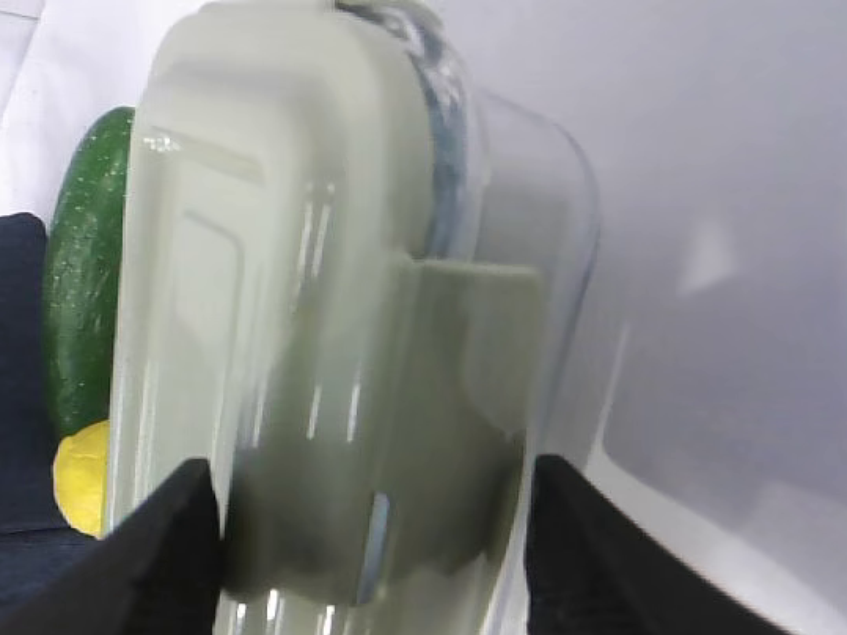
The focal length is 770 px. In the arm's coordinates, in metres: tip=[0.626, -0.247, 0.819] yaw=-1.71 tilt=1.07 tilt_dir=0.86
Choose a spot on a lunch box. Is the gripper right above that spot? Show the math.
Lunch box: pixel (327, 393)
Where the gripper would land: (369, 510)
Offset right in the picture ~ 0.020 m, after correcting for the viewing angle (in raw pixels, the point is left of the landing spot)
Offset up in the picture ~ 0.018 m
Picture right, in the arm's axes = (cos(yaw), sin(yaw)) = (cos(-1.71), sin(-1.71)) = (-0.139, -0.990)
Picture up, in the arm's axes = (-sin(yaw), cos(yaw)) = (0.990, -0.139)
Move = offset right * picture right + offset up * picture up = 0.020 * (-0.139, -0.990) + 0.018 * (0.990, -0.139) = (0.015, -0.022) m
Target = tip + move = (0.626, -0.247) + (0.015, -0.022) = (0.641, -0.269) m
Length of the move = sqrt(0.015**2 + (-0.022)**2) = 0.027 m
Lined up (within 0.02 m)? 0.027 >= 0.02, so no
